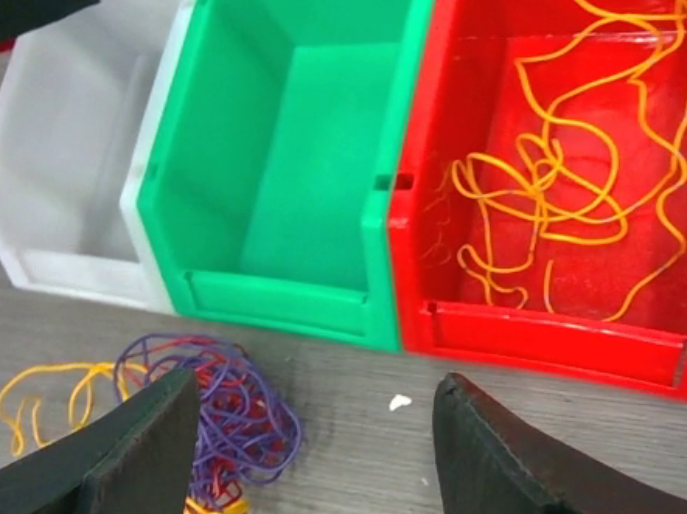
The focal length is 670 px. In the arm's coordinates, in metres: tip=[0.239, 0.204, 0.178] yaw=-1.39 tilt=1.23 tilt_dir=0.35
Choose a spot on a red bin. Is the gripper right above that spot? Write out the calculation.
Red bin: pixel (575, 345)
Spot straight below the gripper: (477, 454)
Offset right in the image ~ 0.049 m
Offset up in the image ~ 0.034 m
Image right, in the arm's axes = (cos(yaw), sin(yaw)) = (cos(-1.39), sin(-1.39)) = (0.180, -0.984)
Image up, in the arm's axes = (-sin(yaw), cos(yaw)) = (0.984, 0.180)
Move = offset right * image right + offset up * image up = 0.049 * (0.180, -0.984) + 0.034 * (0.984, 0.180) = (0.042, -0.042) m
New position = tip + move = (0.239, 0.204) + (0.042, -0.042) = (0.281, 0.162) m
Length of the move = sqrt(0.042**2 + (-0.042)**2) = 0.059 m
Lined up (within 0.02 m)? 0.059 >= 0.02, so no
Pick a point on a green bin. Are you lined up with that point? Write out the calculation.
Green bin: pixel (272, 302)
Spot straight below the gripper: (477, 454)
Offset right in the image ~ -0.078 m
Offset up in the image ~ 0.067 m
Image right, in the arm's axes = (cos(yaw), sin(yaw)) = (cos(-1.39), sin(-1.39)) = (0.180, -0.984)
Image up, in the arm's axes = (-sin(yaw), cos(yaw)) = (0.984, 0.180)
Move = offset right * image right + offset up * image up = -0.078 * (0.180, -0.984) + 0.067 * (0.984, 0.180) = (0.052, 0.089) m
New position = tip + move = (0.239, 0.204) + (0.052, 0.089) = (0.291, 0.293) m
Length of the move = sqrt(0.052**2 + 0.089**2) = 0.103 m
Lined up (within 0.02 m)? 0.103 >= 0.02, so no
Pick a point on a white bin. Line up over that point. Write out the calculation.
White bin: pixel (8, 157)
Spot straight below the gripper: (477, 454)
Offset right in the image ~ -0.228 m
Offset up in the image ~ 0.162 m
Image right, in the arm's axes = (cos(yaw), sin(yaw)) = (cos(-1.39), sin(-1.39)) = (0.180, -0.984)
Image up, in the arm's axes = (-sin(yaw), cos(yaw)) = (0.984, 0.180)
Move = offset right * image right + offset up * image up = -0.228 * (0.180, -0.984) + 0.162 * (0.984, 0.180) = (0.118, 0.254) m
New position = tip + move = (0.239, 0.204) + (0.118, 0.254) = (0.357, 0.458) m
Length of the move = sqrt(0.118**2 + 0.254**2) = 0.280 m
Lined up before the move (within 0.02 m)? 0.280 >= 0.02, so no
